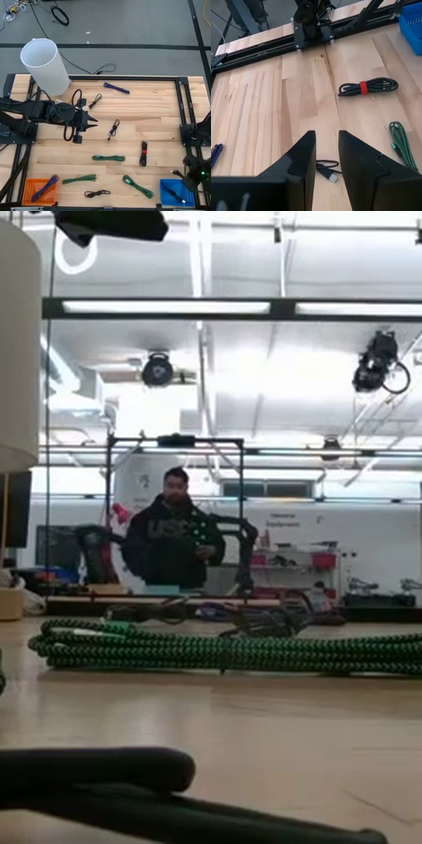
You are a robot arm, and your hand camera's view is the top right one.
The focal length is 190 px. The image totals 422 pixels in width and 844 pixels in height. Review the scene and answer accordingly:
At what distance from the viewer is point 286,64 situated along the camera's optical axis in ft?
1.94

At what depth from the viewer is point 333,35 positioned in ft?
1.90

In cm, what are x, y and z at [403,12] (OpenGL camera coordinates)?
(23.6, 25.3, -51.9)

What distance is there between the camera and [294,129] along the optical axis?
0.44m

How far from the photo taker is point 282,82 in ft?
1.78

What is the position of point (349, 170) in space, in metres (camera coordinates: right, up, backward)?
(0.015, -0.030, -0.087)

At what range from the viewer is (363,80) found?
1.562 feet

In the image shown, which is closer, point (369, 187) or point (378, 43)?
point (369, 187)

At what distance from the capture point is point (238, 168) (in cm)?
41.1

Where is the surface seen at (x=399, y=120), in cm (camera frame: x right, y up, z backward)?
(16.8, -3.2, -38.9)

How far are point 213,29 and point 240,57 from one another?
273.9 centimetres

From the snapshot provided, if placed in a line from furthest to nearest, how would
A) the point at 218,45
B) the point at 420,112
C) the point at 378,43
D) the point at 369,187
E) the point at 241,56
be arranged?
the point at 218,45
the point at 241,56
the point at 378,43
the point at 420,112
the point at 369,187

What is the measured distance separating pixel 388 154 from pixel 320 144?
134 mm

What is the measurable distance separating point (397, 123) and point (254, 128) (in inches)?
12.93

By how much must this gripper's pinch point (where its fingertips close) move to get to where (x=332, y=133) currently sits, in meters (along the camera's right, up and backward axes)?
(0.027, -0.040, -0.300)

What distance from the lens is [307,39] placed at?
23.41 inches

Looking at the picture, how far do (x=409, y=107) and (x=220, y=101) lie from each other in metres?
0.51

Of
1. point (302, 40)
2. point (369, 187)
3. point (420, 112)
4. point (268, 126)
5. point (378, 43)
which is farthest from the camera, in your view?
point (302, 40)

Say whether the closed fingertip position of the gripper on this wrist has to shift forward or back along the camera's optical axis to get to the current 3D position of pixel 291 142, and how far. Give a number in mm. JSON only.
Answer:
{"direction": "forward", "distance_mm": 311}

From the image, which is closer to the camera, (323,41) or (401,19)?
(401,19)

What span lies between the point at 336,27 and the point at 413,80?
12.26 inches

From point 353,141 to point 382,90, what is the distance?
36.1cm

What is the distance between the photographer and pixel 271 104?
505mm

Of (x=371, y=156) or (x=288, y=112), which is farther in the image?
(x=288, y=112)

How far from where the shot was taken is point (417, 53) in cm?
47.3

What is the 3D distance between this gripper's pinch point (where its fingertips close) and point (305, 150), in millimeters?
34

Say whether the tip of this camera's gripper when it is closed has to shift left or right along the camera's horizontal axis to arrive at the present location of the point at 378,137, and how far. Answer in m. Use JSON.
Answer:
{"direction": "right", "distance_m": 0.117}
